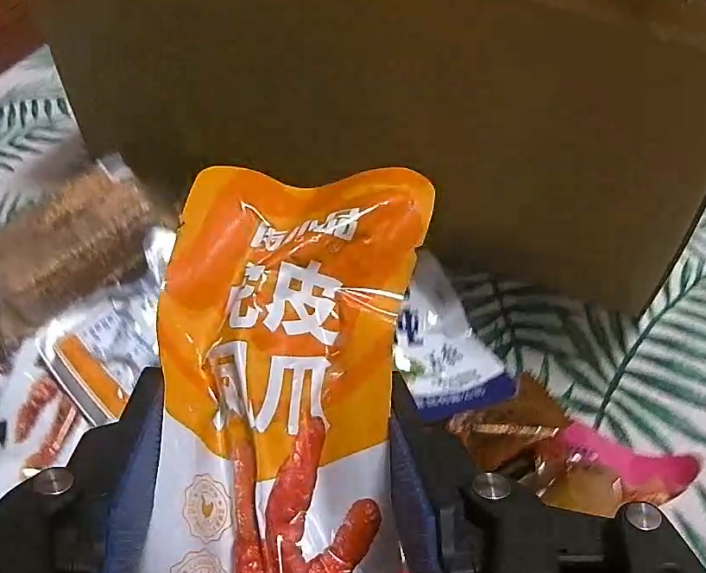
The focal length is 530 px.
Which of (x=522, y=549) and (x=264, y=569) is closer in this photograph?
(x=522, y=549)

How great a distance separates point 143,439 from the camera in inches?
3.59

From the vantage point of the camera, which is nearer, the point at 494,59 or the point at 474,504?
the point at 474,504

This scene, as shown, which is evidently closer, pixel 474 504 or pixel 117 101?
pixel 474 504

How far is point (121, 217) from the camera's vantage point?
7.74 inches

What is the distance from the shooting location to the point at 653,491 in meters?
0.14

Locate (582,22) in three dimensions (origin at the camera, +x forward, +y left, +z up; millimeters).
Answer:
(130, -69, 74)

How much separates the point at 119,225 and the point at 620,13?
349 millimetres

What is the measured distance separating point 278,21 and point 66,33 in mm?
124

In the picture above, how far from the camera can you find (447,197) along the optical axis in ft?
0.67

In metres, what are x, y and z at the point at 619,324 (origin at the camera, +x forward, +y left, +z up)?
(0.210, -0.116, -0.018)

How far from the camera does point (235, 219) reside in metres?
0.14

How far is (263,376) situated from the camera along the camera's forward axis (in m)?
0.11

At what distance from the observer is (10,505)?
6.4 cm

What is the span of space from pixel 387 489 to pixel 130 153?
0.779 ft

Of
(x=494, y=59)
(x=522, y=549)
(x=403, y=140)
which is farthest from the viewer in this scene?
(x=403, y=140)

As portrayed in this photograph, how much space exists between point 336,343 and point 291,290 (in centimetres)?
1.7

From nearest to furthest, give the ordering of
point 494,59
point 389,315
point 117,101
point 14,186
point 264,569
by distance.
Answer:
1. point 264,569
2. point 389,315
3. point 494,59
4. point 117,101
5. point 14,186

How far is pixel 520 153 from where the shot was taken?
17.5cm

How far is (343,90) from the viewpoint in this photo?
183mm

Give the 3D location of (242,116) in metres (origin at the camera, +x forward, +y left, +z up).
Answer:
(0.213, 0.046, 0.072)

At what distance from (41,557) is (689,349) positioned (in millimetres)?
240

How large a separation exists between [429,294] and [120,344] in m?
0.12
